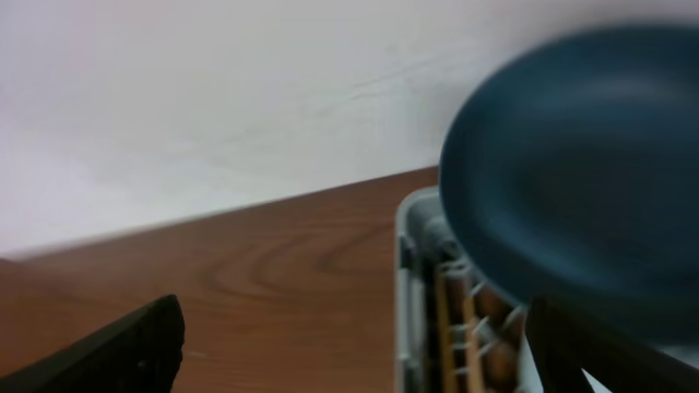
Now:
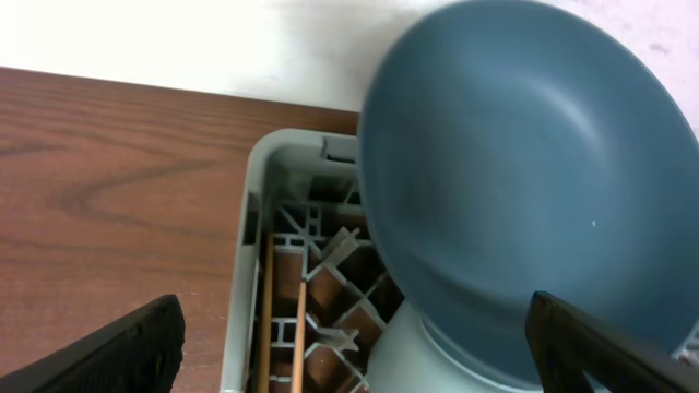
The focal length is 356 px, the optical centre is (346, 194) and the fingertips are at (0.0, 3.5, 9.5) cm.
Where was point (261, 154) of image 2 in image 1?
[403, 211]
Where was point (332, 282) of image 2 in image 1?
[493, 295]
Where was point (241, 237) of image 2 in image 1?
[398, 264]
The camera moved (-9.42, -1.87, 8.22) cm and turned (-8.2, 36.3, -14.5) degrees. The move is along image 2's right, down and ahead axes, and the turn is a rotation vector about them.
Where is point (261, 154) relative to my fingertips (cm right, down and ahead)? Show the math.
Match in image 1: (403, 211)
Lens distortion: small
Corrected for the turn = (403, 211) rotated by (8.2, -36.3, 14.5) degrees = (165, 141)
Disparity in x = 165 − 261 = -96 px
Pixels from centre = 165 − 346 = -181 px
Depth = (focal length × move right − pixels from centre × move ahead) / disparity = (356 × (-9.42) − (-181) × 8.22) / (-96) = (-3353.52 − (-1487.82)) / (-96) = -1865.7 / (-96) = 19.4 cm
Right of the camera = (x − centre x) × depth / focal length = (261 − 346) × 19.4 / 356 = -4.6 cm
Down from the camera = (y − centre y) × depth / focal length = (154 − 194) × 19.4 / 356 = -2.2 cm
From the fingertips = (right, down, depth) − fingertips = (-4.6, -2.2, 19.4) − (0.0, 3.5, 9.5) = (-4.6, -5.7, 9.9) cm
Would the fingertips close on that exact spot? no
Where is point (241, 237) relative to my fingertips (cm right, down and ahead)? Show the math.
Match in image 1: (398, 264)
Lens distortion: small
Corrected for the turn = (398, 264) rotated by (8.2, -36.3, 14.5) degrees = (145, 197)
Disparity in x = 145 − 241 = -96 px
Pixels from centre = 145 − 346 = -201 px
Depth = (focal length × move right − pixels from centre × move ahead) / disparity = (356 × (-9.42) − (-201) × 8.22) / (-96) = (-3353.52 − (-1652.22)) / (-96) = -1701.3 / (-96) = 17.7 cm
Right of the camera = (x − centre x) × depth / focal length = (241 − 346) × 17.7 / 356 = -5.2 cm
Down from the camera = (y − centre y) × depth / focal length = (237 − 194) × 17.7 / 356 = 2.1 cm
From the fingertips = (right, down, depth) − fingertips = (-5.2, 2.1, 17.7) − (0.0, 3.5, 9.5) = (-5.2, -1.4, 8.2) cm
Would the fingertips close on that exact spot? no
